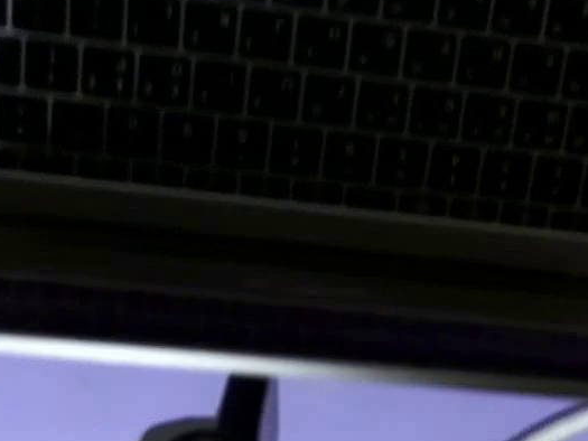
- Distance of the laptop at pixel [309, 77] from the lens? A rough figure will do.
- Its depth is about 28 cm.
- Give the depth of pixel [213, 122] relative to the camera. A rough figure will do.
- 29 cm or so.
- i need the depth for pixel [485, 261]
A rough figure will do.
- Looks like 29 cm.
- how about pixel [477, 255], is it farther than 13 cm from the camera
- Yes
- how far away is pixel [491, 429] from the camera in this shot
A rough figure will do.
- Roughly 32 cm.
